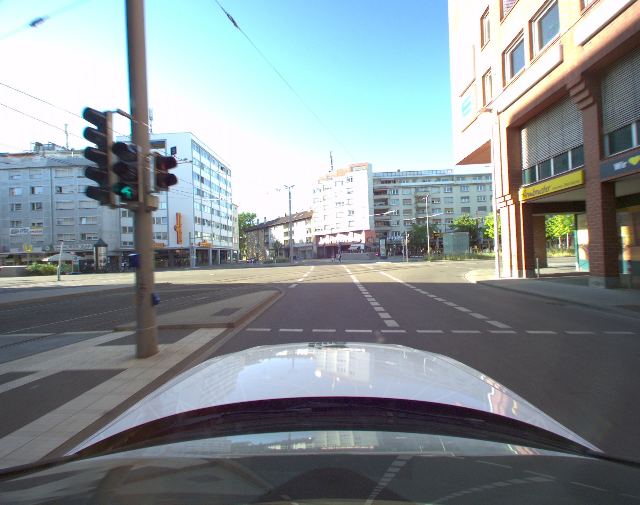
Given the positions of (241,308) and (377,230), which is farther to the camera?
(377,230)

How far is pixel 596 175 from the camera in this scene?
836cm

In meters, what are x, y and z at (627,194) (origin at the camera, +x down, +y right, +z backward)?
(-2.51, 13.53, -10.69)

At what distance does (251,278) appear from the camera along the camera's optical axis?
16505 mm

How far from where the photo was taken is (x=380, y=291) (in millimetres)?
9625

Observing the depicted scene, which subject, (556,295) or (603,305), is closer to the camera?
(603,305)

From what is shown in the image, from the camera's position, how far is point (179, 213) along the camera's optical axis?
44.0 meters

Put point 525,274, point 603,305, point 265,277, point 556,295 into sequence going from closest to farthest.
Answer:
point 603,305, point 556,295, point 525,274, point 265,277

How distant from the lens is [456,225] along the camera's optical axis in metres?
51.5

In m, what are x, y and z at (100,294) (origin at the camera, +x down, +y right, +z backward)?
(2.01, -10.52, -11.24)

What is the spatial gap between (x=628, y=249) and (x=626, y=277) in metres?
2.12

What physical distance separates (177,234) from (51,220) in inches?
851

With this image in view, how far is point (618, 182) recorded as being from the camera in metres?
8.55

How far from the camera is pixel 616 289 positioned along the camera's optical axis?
7.80 metres

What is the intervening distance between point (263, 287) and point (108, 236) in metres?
47.8

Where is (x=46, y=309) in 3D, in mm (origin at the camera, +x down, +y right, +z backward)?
(1936, -9344, -8057)

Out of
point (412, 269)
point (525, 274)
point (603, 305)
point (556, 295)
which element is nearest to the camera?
point (603, 305)

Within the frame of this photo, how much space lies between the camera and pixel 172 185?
3819 mm

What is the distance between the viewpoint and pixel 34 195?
42.2 metres

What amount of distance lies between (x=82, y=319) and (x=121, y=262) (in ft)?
165

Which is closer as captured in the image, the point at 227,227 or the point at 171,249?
the point at 171,249

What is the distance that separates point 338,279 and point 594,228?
10.7 meters

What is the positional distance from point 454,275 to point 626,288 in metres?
6.92
